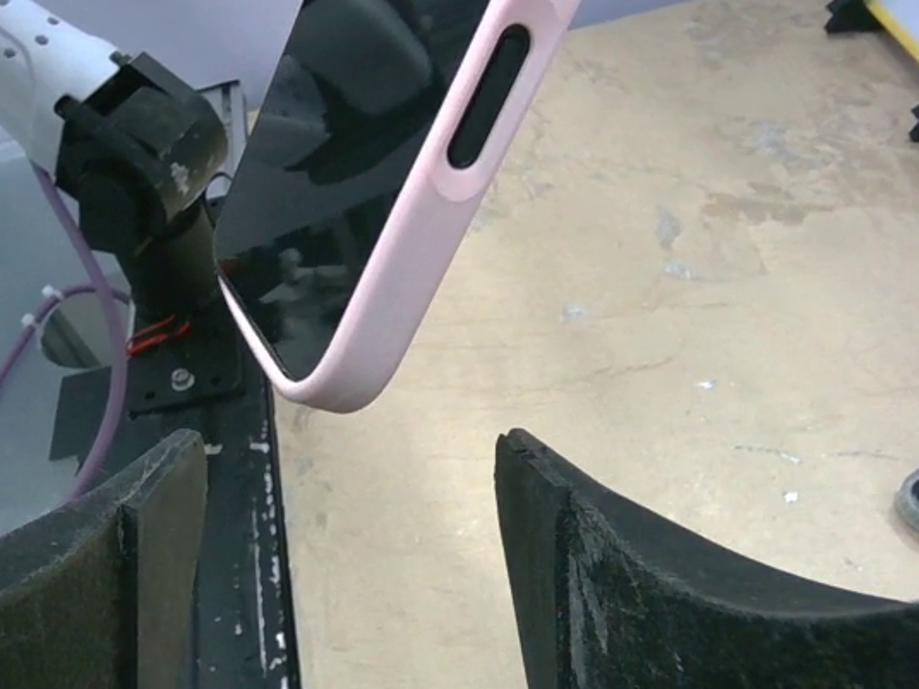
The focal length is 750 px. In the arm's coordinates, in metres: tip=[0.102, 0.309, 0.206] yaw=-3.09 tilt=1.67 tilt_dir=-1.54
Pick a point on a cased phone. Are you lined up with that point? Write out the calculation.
Cased phone: pixel (388, 167)
Going straight down, the gripper lands at: (350, 442)
Error right in the image: about 0.018 m
Error up in the image: about -0.001 m
Image right, in the arm's axes = (cos(yaw), sin(yaw)) = (cos(-3.09), sin(-3.09)) = (-0.999, -0.052)
Image up, in the arm's axes = (-sin(yaw), cos(yaw)) = (0.052, -0.999)
Move = error right * image right + error up * image up = 0.018 * (-0.999, -0.052) + (-0.001) * (0.052, -0.999) = (-0.018, 0.000) m
New position = tip + move = (0.102, 0.309) + (-0.018, 0.000) = (0.084, 0.309) m
Length of the move = sqrt((-0.018)^2 + 0.000^2) = 0.018 m
Lined up (within 0.02 m)? 0.018 < 0.02, so yes
